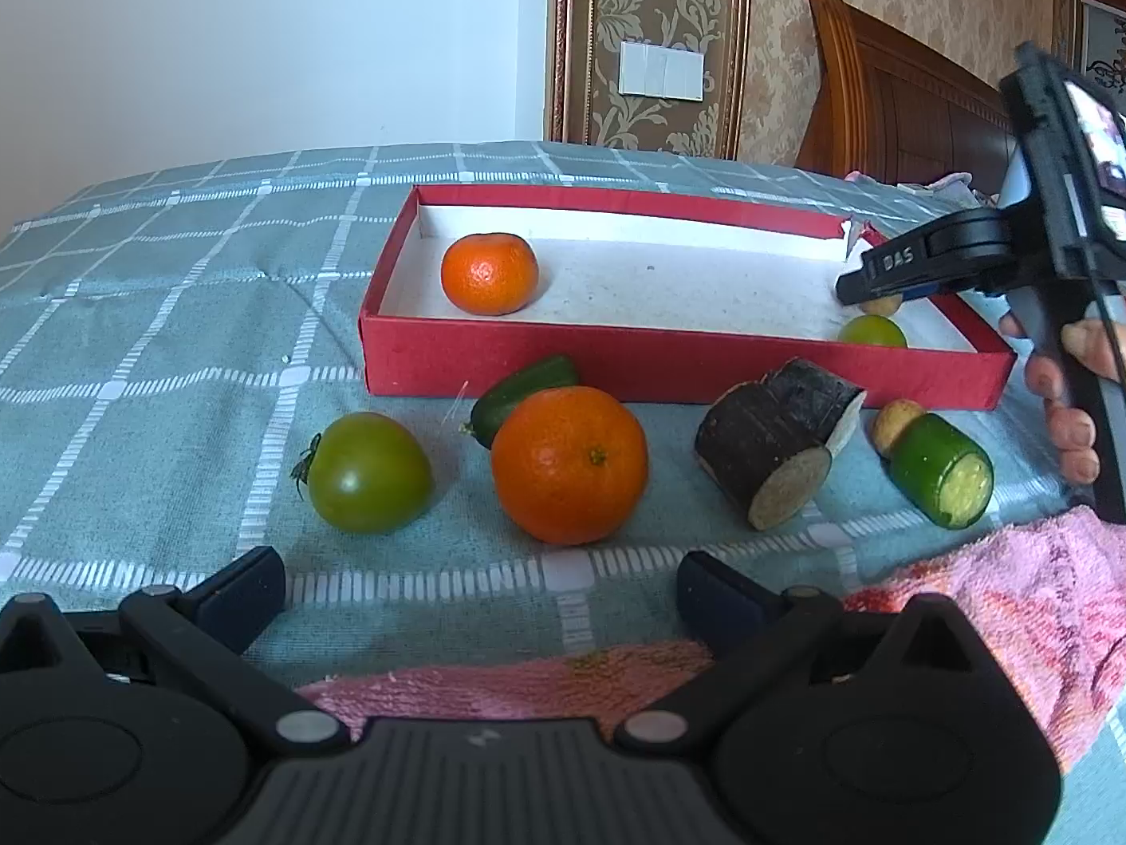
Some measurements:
Can you tell me if the green tomato seen at [369, 471] is too wide for a gripper that opens to 2 centimetres? yep
In the picture, would the green tomato seen at [369, 471] be moved right or left to get to the dark root chunk seen at [778, 438]? right
